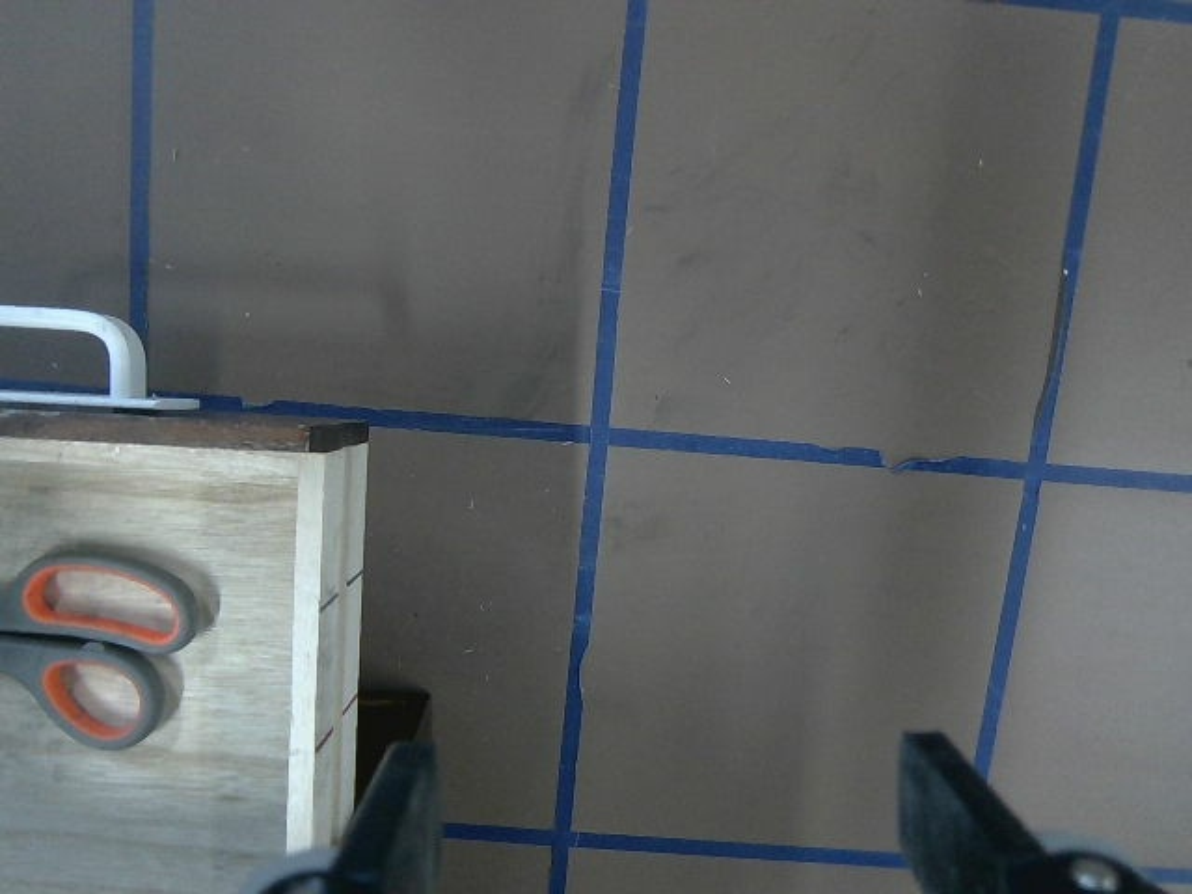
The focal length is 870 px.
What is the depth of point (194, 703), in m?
0.357
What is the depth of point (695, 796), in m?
0.502
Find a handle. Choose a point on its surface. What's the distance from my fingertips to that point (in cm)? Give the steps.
Where the fingertips would meet: at (664, 761), depth: about 16.0 cm
Handle: at (101, 690), depth: about 35.5 cm
Forward = object depth - fingertip depth = 35.5 - 16.0 = 19.5 cm
Right of the fingertips: about -21.7 cm
Down from the fingertips: about 4.1 cm
Total distance = sqrt(forward^2 + right^2 + down^2) = sqrt(19.5^2 + (-21.7)^2 + 4.1^2) = 29.5 cm
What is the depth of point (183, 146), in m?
0.437
